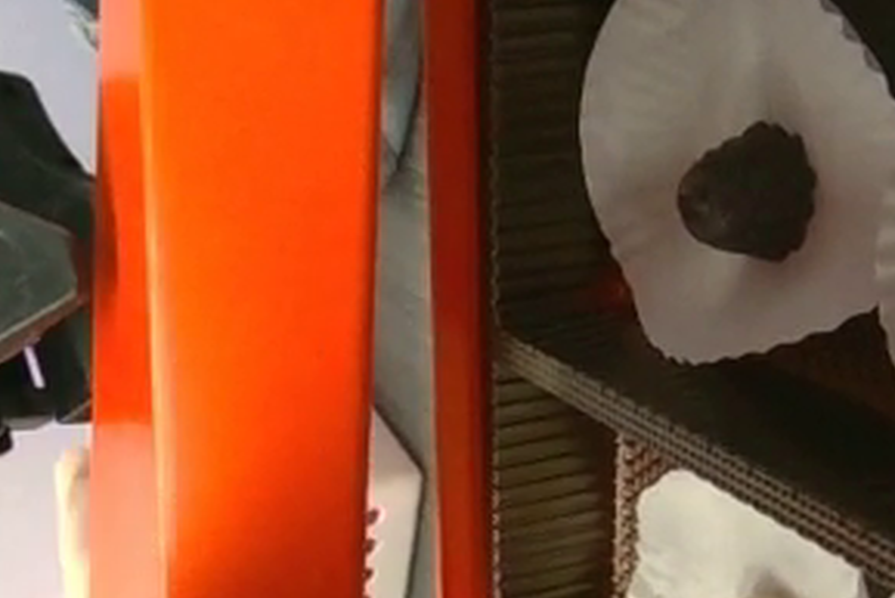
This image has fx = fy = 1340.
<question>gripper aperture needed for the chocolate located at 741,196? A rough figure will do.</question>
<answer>26 mm.</answer>
